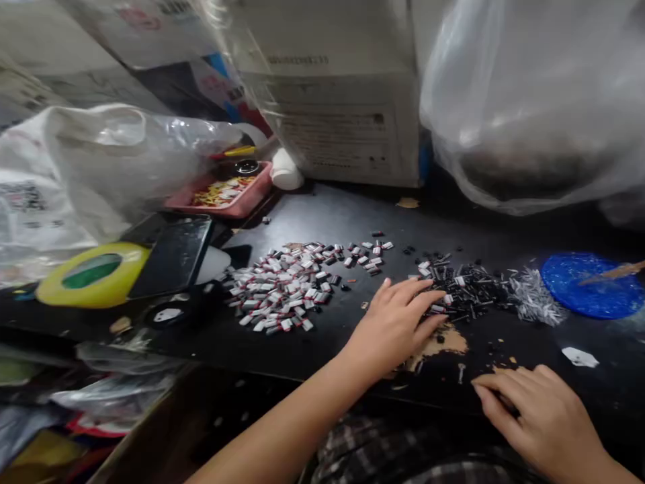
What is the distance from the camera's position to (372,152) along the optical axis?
1.282 ft

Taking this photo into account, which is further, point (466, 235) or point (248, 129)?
point (248, 129)

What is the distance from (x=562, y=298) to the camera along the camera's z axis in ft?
0.646

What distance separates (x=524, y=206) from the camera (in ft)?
0.837

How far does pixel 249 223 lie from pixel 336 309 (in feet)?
1.026

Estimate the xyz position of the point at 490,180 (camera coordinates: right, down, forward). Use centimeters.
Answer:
(31.2, -16.4, 33.3)

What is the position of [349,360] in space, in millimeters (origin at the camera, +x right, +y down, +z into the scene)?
(27, 159, 224)

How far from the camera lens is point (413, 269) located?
1.055 ft

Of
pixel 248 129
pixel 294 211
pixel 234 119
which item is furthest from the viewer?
pixel 234 119

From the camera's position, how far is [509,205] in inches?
10.79

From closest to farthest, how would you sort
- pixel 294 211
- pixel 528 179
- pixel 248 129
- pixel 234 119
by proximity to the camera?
1. pixel 528 179
2. pixel 294 211
3. pixel 248 129
4. pixel 234 119

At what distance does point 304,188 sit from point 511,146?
44.6cm

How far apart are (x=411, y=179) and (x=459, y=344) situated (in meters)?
0.394

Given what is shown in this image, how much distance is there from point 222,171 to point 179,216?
0.163m

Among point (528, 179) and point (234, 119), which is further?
point (234, 119)

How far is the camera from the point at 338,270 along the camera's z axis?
14.81 inches

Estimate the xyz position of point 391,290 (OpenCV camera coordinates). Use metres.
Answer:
(0.083, 0.084, 0.264)

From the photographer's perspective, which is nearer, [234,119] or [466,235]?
[466,235]

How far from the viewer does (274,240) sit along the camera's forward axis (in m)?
0.470

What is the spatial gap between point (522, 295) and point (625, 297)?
139 millimetres

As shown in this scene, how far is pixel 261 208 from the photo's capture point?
0.556 meters

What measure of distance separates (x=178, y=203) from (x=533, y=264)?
682mm

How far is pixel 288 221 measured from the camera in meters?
0.497
